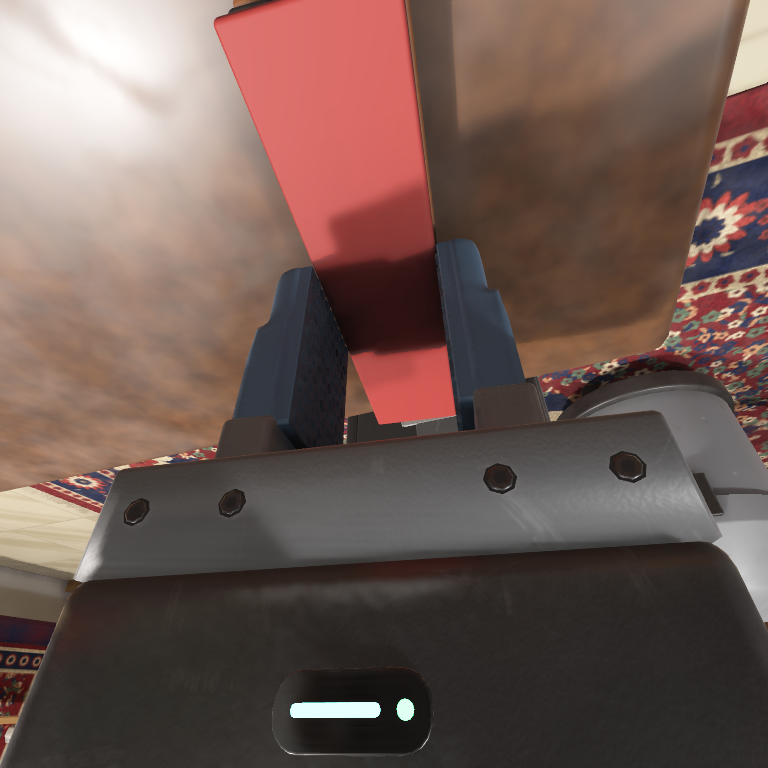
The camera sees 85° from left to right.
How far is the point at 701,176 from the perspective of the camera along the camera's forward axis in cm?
11.3

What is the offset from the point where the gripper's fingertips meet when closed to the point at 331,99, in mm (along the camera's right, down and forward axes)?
(-11, -32, -46)

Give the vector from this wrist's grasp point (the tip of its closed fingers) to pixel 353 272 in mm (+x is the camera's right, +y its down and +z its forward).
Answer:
(-9, -7, -12)

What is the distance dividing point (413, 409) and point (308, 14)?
128mm

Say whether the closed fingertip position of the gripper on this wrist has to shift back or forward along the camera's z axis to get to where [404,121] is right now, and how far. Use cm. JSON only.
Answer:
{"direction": "back", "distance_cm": 4.2}

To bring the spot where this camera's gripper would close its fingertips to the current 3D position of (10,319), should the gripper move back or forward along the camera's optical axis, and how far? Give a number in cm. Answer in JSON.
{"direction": "forward", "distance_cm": 2.2}

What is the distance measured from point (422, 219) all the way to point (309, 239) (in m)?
0.030

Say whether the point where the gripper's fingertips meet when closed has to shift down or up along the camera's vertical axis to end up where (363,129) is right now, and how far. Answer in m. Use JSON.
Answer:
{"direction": "up", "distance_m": 0.029}

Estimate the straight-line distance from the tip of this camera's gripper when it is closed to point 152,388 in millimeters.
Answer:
121

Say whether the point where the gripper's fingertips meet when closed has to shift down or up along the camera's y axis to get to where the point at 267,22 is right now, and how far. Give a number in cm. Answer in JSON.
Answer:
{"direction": "up", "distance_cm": 3.9}

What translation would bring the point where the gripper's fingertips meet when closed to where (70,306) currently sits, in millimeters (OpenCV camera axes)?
(-111, -3, 17)

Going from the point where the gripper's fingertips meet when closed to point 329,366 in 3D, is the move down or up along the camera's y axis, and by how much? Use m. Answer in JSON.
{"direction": "down", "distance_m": 0.020}

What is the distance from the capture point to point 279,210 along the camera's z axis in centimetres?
11.8

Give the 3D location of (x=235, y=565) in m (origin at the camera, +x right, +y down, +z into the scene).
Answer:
(-0.022, 0.027, 0.062)

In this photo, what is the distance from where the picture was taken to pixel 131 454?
9.23 inches

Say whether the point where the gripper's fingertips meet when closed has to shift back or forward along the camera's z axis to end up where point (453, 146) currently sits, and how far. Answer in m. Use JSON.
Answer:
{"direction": "back", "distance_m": 0.024}

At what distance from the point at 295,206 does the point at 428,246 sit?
0.116 feet

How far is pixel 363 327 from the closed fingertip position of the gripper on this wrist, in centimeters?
1.1

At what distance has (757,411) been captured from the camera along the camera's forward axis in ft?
3.332

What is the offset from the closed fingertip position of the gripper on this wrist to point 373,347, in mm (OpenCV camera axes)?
(-4, 12, 13)
